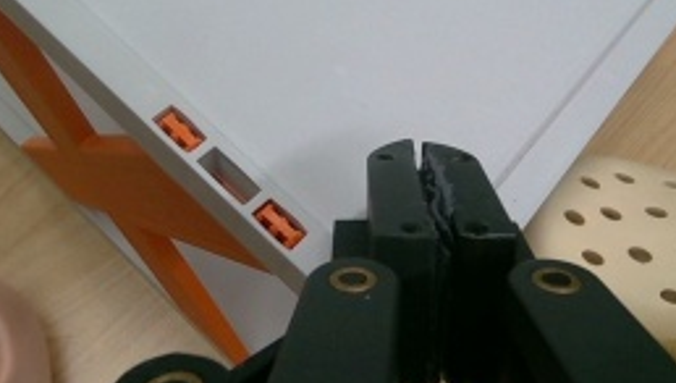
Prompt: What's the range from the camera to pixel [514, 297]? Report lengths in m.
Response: 0.069 m

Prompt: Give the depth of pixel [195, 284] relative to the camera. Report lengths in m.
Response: 0.213 m

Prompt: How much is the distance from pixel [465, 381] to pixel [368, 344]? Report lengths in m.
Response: 0.031 m

